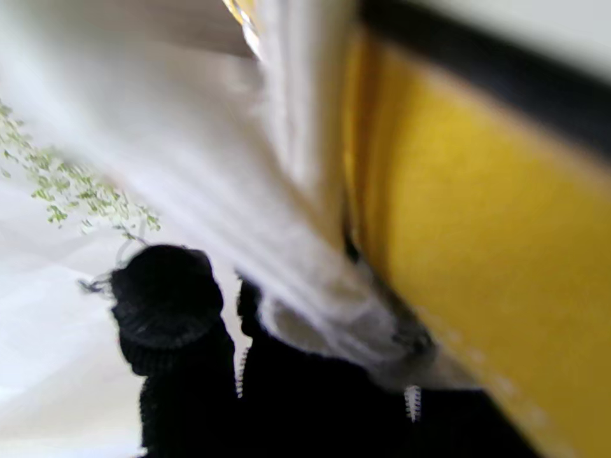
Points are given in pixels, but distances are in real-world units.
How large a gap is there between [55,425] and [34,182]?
0.290m

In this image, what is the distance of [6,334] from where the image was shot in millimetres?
394

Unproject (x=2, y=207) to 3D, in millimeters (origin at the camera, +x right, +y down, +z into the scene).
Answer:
(-313, -22, 375)

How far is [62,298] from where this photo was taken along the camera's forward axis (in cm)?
41.3

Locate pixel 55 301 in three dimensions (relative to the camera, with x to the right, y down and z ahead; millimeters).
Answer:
(-286, 83, 411)

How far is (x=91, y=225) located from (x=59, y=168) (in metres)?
0.068

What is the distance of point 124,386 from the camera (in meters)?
0.464

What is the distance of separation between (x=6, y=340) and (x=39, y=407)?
0.091 metres

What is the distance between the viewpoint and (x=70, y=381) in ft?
1.406

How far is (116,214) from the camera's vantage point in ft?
1.384

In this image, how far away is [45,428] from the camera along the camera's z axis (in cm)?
42.3

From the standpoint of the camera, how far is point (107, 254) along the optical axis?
427 mm

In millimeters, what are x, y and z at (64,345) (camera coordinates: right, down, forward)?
(-283, 138, 421)

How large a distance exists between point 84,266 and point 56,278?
0.030 metres

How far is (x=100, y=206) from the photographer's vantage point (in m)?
0.413

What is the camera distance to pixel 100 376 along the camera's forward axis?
446 mm
